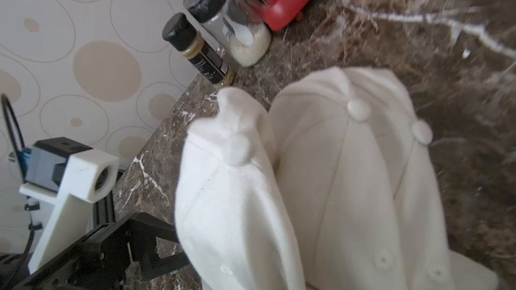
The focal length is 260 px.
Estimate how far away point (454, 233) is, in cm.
18.4
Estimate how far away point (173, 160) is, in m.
0.43
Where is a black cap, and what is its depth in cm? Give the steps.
Location: (179, 32)
Endpoints: (170, 43), (188, 21)
Span in pixels = sqrt((188 - 170)^2 + (43 - 21)^2) = 28 px
Real span ≈ 3.6 cm
Depth = focal length * real span / span in pixels = 260 * 3.6 / 28 = 33.4 cm
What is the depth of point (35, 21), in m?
0.39
